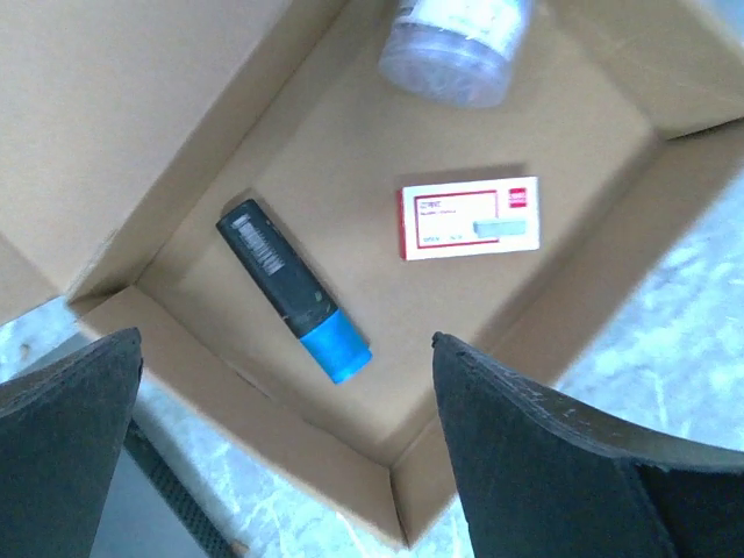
The separation between the fingertips and the small red-and-white carton at pixel (462, 217) measures 144 mm.
The marker at pixel (312, 314) lies ahead of the gripper tips, along the gripper axis, by 69 mm.
The sideways correction needed to align the end effector with the marker at pixel (312, 314) is 9 mm right.
